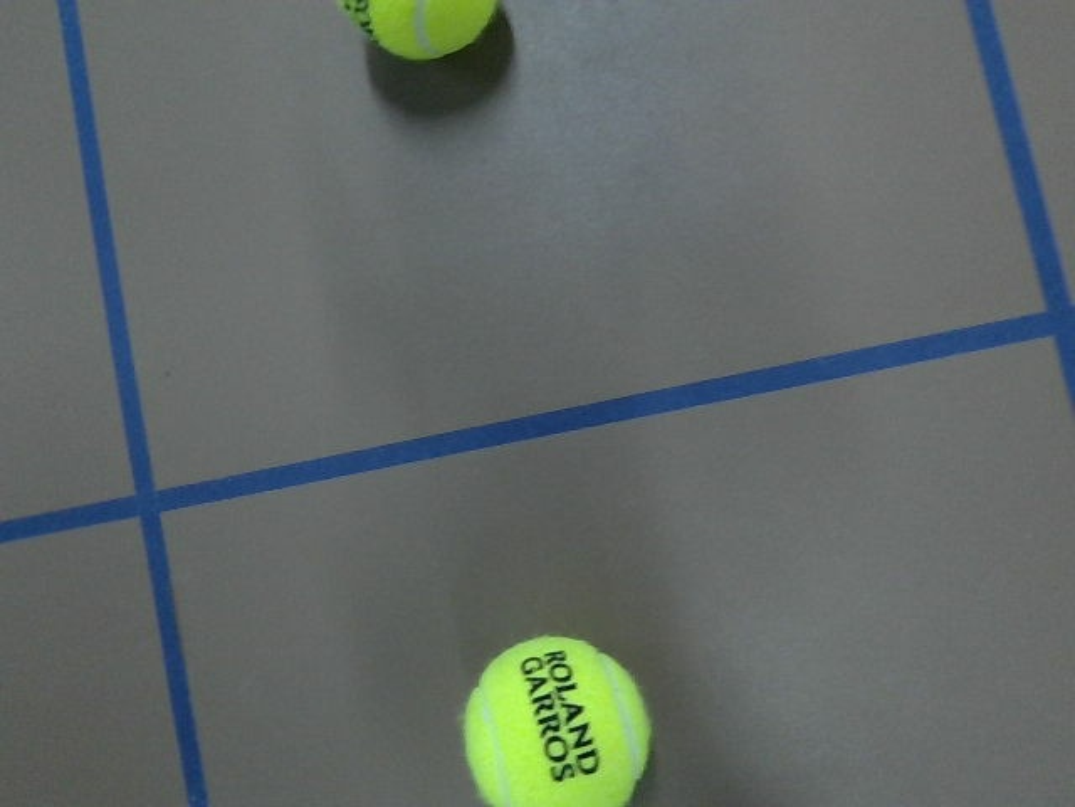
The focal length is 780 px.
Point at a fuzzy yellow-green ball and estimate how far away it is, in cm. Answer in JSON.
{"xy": [555, 722], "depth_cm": 27.5}
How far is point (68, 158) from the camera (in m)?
0.375
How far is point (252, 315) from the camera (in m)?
0.361
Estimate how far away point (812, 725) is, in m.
0.324
